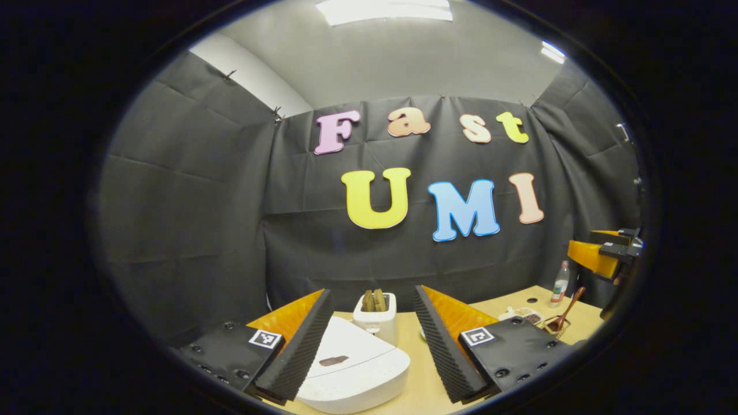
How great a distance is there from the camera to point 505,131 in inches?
30.40

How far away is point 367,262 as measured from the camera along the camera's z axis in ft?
2.81

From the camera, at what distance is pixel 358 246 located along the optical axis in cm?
88.0

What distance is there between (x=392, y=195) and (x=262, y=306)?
105.6 centimetres

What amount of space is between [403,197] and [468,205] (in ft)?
1.05

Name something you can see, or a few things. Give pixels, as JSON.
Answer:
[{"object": "unlabelled rice cooker", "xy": [352, 369]}, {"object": "wooden table", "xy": [424, 384]}]

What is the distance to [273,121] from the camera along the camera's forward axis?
3.873 ft

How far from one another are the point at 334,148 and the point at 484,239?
98.4 centimetres

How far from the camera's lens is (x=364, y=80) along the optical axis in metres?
1.97

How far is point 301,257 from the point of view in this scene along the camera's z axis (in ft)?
3.03

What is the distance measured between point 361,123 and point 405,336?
127.5cm

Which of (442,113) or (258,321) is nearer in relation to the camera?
(258,321)

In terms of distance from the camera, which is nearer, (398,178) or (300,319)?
(300,319)

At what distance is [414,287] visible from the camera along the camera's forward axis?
30.43 inches

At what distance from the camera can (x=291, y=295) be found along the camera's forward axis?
89.9cm

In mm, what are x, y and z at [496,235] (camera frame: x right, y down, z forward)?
(584, 142, 696)

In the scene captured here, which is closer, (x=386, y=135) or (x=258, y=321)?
(x=258, y=321)

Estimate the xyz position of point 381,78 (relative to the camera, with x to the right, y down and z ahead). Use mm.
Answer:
(162, -1987, 1885)
